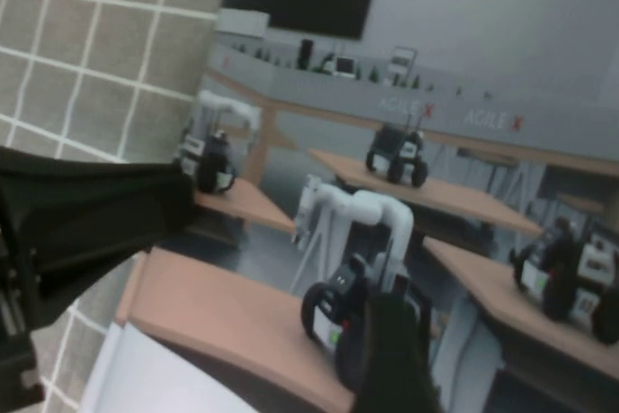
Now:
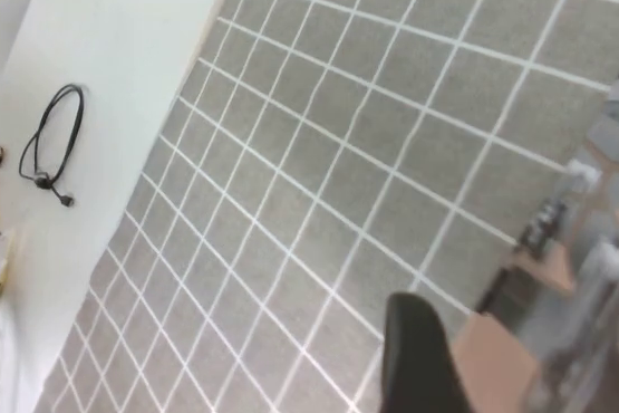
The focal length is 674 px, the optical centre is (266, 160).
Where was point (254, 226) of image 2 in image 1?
out of view
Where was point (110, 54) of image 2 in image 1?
out of view
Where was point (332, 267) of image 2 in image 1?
hidden
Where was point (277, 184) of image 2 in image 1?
out of view
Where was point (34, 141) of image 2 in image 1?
out of view
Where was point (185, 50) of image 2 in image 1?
out of view
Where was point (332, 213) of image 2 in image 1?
hidden
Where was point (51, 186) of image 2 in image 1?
out of view
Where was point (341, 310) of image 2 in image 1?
hidden
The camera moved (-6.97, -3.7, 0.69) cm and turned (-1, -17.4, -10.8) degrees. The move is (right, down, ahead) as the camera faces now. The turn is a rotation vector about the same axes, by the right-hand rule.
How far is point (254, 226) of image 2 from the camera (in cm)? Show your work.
In image 1: out of view, so can't triangulate
Depth by eye ≈ 47.3 cm
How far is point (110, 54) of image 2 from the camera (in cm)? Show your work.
In image 1: out of view, so can't triangulate
Depth by eye ≈ 73.8 cm
